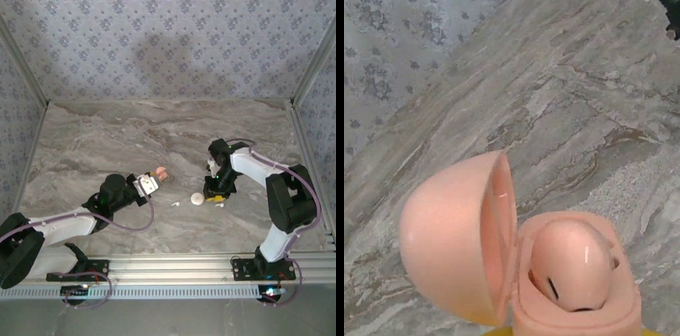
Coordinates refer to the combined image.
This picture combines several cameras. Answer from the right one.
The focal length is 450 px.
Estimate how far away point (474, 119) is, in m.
0.465
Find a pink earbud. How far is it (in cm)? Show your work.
Location: (566, 260)
Edge pixels: (559, 306), (585, 223)
Size in the image = √((585 − 559)² + (306 − 223)²) = 87 px
True size ≈ 1.3 cm
Depth = focal length × true size / size in the image = 450 × 1.3 / 87 = 6.7 cm
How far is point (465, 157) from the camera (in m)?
0.425
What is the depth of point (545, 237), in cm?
7.0
